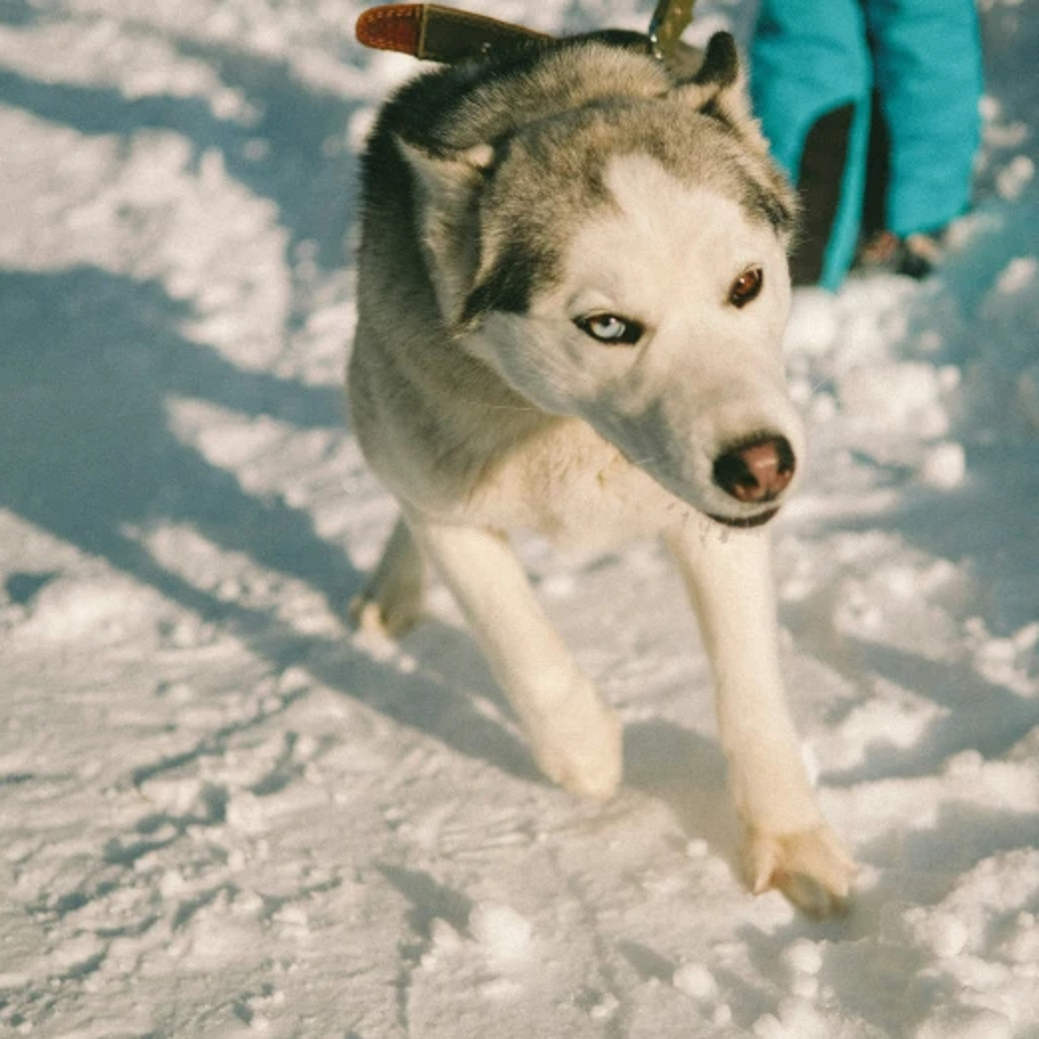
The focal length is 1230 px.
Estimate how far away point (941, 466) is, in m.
3.566
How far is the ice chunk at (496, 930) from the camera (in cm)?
231.1
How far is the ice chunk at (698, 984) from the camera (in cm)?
221.1
